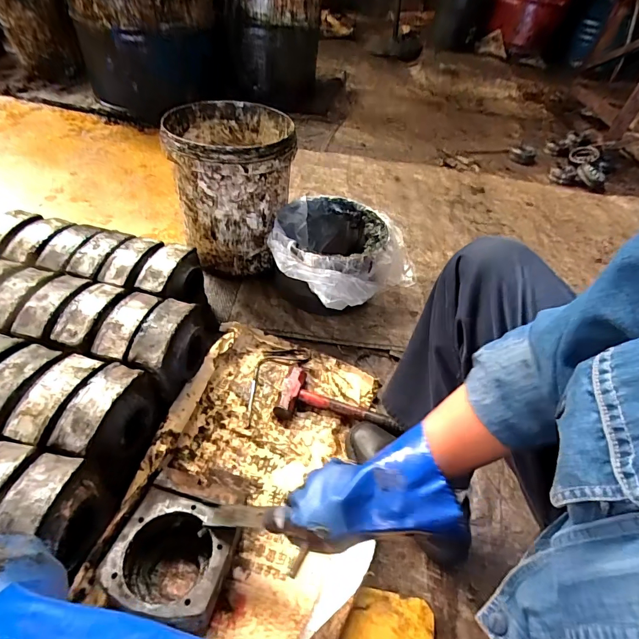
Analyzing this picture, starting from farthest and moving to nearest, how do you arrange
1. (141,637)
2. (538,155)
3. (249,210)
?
1. (538,155)
2. (249,210)
3. (141,637)

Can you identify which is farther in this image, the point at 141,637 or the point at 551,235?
the point at 551,235

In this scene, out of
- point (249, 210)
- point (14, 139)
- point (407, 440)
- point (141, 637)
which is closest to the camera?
point (141, 637)

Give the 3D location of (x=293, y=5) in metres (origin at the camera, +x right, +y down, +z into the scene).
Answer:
(-0.093, -1.115, 1.415)

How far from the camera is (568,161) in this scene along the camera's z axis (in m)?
1.459

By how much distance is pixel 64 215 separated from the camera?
1148mm

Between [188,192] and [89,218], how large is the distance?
43.7cm

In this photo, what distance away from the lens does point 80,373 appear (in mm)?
630

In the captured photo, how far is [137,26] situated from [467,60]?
1332mm

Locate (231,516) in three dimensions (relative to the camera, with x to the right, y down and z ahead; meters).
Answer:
(-0.127, 0.283, 0.573)

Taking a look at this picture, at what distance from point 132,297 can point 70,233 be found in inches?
9.45

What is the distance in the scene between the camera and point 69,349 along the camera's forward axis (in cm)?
68.2

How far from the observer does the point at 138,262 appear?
2.648 ft

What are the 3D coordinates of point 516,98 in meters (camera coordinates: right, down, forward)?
(0.854, -0.959, 1.727)

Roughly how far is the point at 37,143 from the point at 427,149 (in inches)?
54.13

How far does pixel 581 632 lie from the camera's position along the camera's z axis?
0.225 metres

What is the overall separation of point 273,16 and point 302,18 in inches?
5.41

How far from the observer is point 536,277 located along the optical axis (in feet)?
1.507

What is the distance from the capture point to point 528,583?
0.317 meters

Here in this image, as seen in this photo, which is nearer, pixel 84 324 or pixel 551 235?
pixel 84 324

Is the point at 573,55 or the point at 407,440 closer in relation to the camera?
the point at 407,440

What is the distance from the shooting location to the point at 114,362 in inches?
26.11

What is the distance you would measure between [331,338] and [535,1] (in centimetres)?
156.0
